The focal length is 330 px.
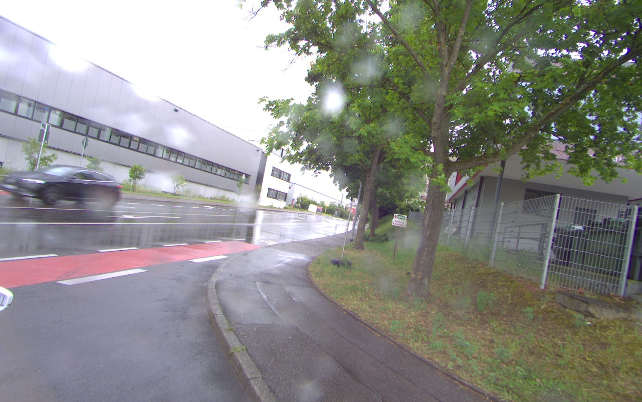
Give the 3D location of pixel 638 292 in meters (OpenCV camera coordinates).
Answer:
(4.78, 1.19, 4.99)

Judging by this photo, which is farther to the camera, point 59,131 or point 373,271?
point 59,131

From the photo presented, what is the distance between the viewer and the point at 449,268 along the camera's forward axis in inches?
344

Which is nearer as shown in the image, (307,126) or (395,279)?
(307,126)

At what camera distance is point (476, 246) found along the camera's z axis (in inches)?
379

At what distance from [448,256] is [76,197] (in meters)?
14.8

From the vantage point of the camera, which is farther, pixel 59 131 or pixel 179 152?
pixel 179 152

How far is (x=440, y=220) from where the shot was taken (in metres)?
6.15

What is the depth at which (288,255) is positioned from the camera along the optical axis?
10.6 metres

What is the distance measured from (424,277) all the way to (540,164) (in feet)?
11.7

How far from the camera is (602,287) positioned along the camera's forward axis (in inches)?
226

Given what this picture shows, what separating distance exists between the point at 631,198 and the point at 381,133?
1771cm

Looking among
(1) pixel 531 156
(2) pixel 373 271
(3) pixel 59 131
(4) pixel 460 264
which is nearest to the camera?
(1) pixel 531 156

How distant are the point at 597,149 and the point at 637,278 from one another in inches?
116

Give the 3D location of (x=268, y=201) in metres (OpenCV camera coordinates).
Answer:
(-9.64, -1.39, 59.11)

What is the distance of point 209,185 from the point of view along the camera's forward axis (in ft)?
141

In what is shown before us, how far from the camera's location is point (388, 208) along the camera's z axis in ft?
132

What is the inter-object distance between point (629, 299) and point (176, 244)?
10.2 meters

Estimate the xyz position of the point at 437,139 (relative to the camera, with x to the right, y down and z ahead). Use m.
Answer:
(1.97, -1.17, 5.68)

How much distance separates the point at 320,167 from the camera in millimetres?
7132

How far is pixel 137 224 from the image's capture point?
12284mm

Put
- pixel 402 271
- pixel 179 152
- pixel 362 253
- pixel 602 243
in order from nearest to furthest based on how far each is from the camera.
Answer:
pixel 602 243
pixel 402 271
pixel 362 253
pixel 179 152

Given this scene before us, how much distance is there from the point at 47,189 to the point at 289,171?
5214 centimetres
